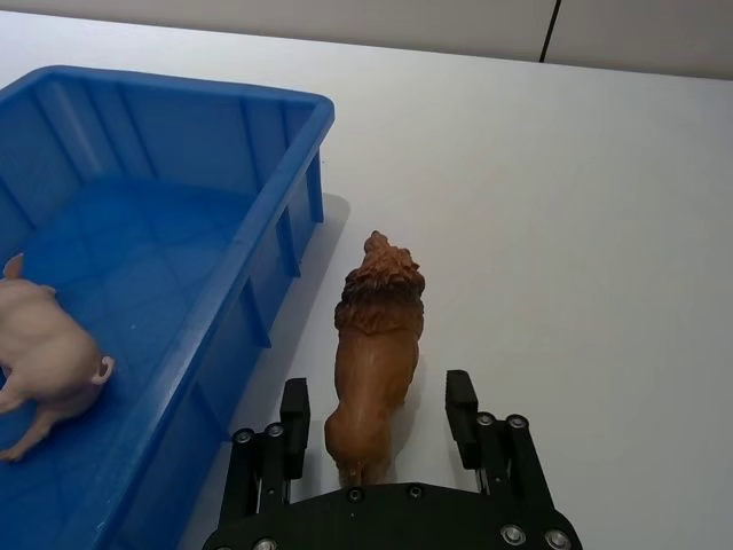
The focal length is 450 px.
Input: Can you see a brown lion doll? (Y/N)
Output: Y
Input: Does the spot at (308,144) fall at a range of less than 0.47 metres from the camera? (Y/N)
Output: Y
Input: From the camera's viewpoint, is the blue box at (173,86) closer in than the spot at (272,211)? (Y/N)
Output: N
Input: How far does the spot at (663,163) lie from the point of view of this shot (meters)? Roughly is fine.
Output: 0.34
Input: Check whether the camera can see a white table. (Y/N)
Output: Y
